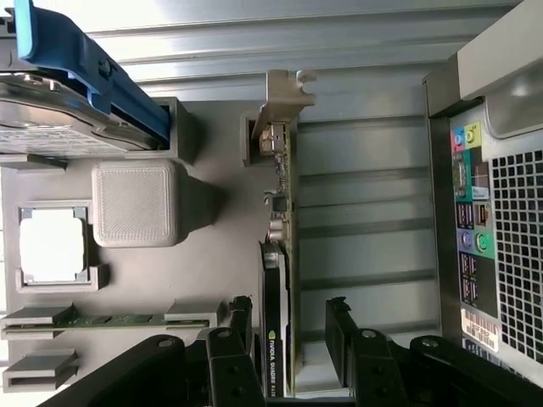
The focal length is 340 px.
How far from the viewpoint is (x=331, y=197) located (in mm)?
253

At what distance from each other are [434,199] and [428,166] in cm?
2.7

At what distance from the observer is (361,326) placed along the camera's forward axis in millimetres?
253

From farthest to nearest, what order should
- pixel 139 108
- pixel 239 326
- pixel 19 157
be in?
1. pixel 19 157
2. pixel 139 108
3. pixel 239 326

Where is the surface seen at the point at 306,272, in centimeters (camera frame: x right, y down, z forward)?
(2.7, 4.9, 25.4)

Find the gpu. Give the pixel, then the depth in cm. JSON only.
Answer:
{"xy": [280, 254], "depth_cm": 17.4}

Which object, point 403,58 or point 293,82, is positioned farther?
point 403,58

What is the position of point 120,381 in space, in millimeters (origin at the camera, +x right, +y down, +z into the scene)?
(-36, 42, 79)

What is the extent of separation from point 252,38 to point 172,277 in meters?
0.190

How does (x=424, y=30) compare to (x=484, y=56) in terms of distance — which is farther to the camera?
(x=424, y=30)

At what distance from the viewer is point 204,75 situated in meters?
0.252

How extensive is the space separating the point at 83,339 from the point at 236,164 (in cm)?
17.3

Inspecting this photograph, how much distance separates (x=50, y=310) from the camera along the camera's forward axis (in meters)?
0.233

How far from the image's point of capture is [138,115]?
161 millimetres

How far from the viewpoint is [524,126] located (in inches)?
6.75

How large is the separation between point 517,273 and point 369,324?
0.107 metres

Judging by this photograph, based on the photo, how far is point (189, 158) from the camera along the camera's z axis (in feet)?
0.761

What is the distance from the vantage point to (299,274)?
24.7cm
